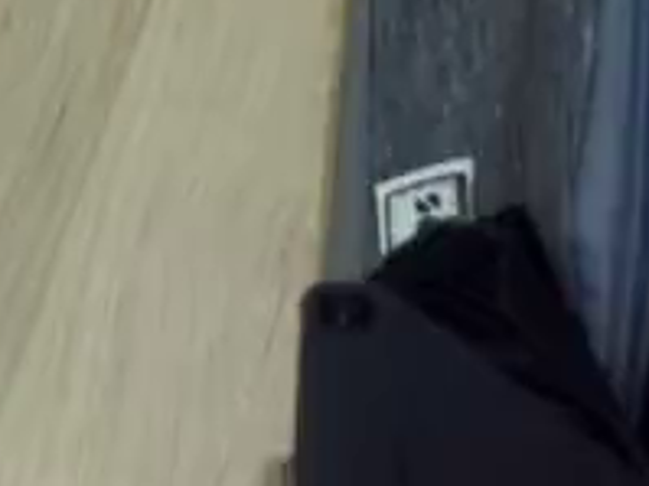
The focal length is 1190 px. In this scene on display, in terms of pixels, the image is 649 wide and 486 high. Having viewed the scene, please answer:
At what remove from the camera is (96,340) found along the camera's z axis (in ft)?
0.840

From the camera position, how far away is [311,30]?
295 mm

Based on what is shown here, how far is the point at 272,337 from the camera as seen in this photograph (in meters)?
0.258

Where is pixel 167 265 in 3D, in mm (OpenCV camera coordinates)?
(-35, 5, 265)

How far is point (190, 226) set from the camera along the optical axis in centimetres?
26.9

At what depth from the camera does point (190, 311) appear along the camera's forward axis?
26.0cm

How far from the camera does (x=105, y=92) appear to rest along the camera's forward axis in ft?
0.933

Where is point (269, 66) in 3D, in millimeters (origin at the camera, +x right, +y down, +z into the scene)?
(-14, -43, 290)

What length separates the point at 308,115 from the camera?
0.930ft

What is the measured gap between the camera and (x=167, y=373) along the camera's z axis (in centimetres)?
25.4

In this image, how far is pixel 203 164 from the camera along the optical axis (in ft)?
0.907
